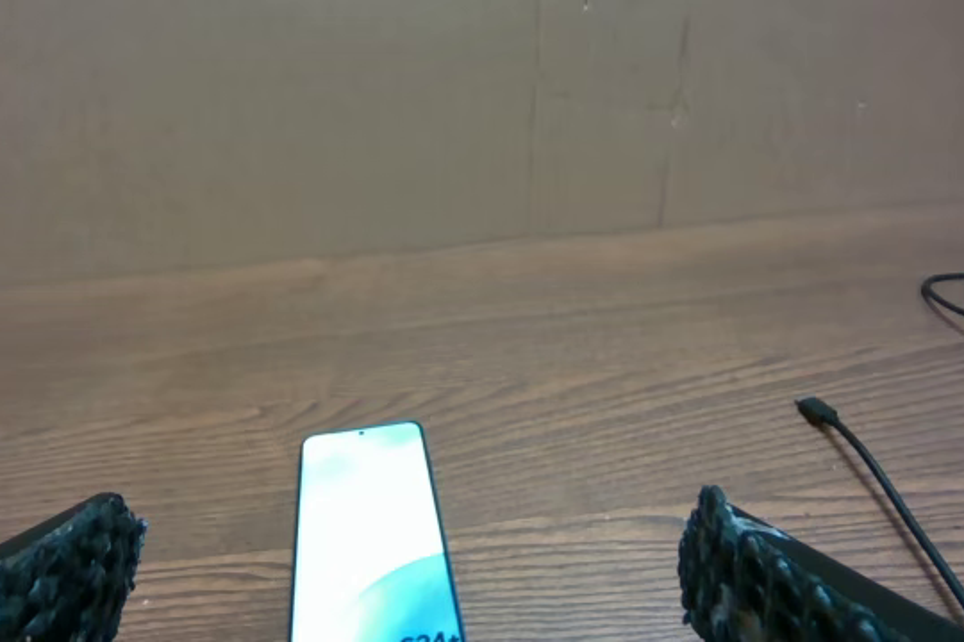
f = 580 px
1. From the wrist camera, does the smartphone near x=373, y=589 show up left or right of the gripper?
left
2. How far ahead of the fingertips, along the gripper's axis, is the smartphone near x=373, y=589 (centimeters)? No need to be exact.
11
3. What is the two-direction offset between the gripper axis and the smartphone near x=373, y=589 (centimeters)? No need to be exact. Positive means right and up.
(-2, -16)
